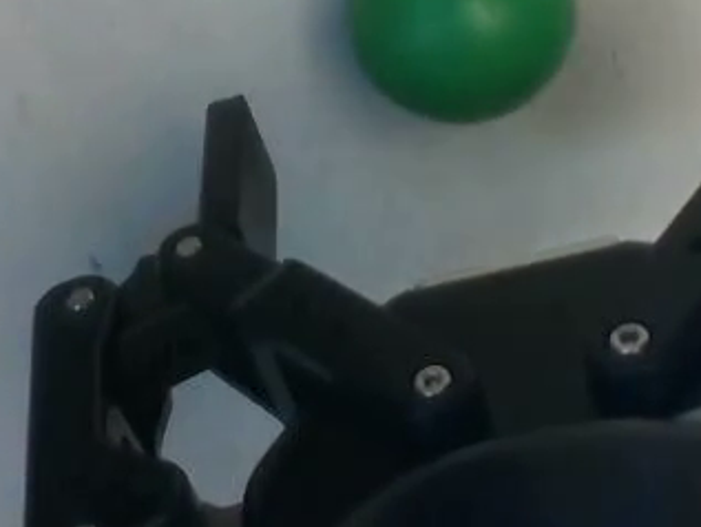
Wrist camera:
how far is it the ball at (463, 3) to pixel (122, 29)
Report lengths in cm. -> approx. 7.6 centimeters
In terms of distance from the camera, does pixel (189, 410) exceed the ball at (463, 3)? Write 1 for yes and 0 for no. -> 1
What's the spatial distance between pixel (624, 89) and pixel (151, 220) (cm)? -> approx. 11.0 centimeters
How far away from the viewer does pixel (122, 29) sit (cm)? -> approx. 27.5 centimeters
